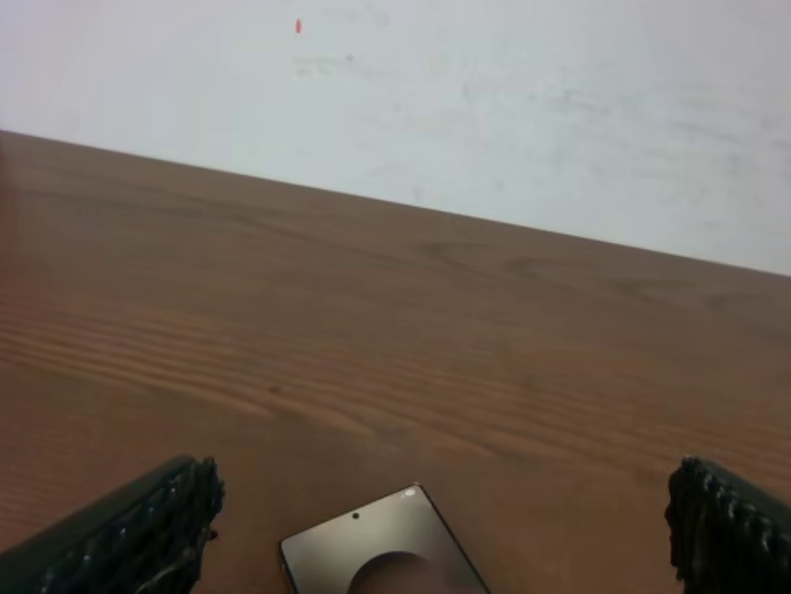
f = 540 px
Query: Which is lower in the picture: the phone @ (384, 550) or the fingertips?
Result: The phone @ (384, 550) is lower in the picture.
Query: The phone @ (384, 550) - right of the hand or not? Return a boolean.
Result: false
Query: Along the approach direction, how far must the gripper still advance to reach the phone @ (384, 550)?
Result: Estimated 9.9 cm.
